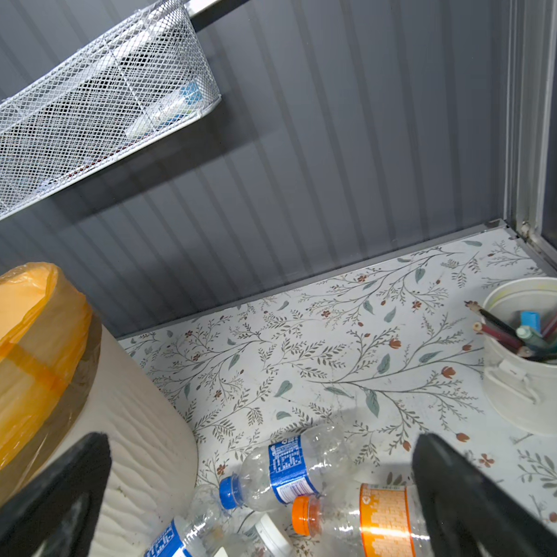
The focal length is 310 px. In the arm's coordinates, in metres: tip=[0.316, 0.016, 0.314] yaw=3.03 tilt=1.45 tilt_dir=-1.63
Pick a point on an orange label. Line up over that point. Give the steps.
Orange label: at (385, 523)
Spot straight below the gripper: below the image
Error right in the image ≈ 0.014 m
Error up in the image ≈ 0.055 m
Image right, in the arm's axes = (cos(yaw), sin(yaw)) = (cos(3.03), sin(3.03)) = (-0.994, 0.111)
Image up, in the arm's axes = (-sin(yaw), cos(yaw)) = (-0.111, -0.994)
Move = error right × image right + error up × image up = 0.014 × (-0.994, 0.111) + 0.055 × (-0.111, -0.994) = (-0.020, -0.053) m
Target = tip + move = (0.316, 0.016) + (-0.020, -0.053) = (0.296, -0.037) m
Length of the move = √((-0.020)² + (-0.053)²) = 0.057 m
Lined up before the move (within 0.02 m)? 0.057 ≥ 0.02, so no
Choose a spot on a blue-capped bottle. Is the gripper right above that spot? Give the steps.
Blue-capped bottle: at (187, 538)
Spot straight below the gripper: below the image
Error right in the image ≈ -0.186 m
Error up in the image ≈ 0.073 m
Image right, in the arm's axes = (cos(yaw), sin(yaw)) = (cos(3.03), sin(3.03)) = (-0.994, 0.111)
Image up, in the arm's axes = (-sin(yaw), cos(yaw)) = (-0.111, -0.994)
Move = error right × image right + error up × image up = -0.186 × (-0.994, 0.111) + 0.073 × (-0.111, -0.994) = (0.177, -0.093) m
Target = tip + move = (0.316, 0.016) + (0.177, -0.093) = (0.493, -0.077) m
Length of the move = √(0.177² + (-0.093)²) = 0.200 m
Lined up (within 0.02 m)? 0.200 ≥ 0.02, so no
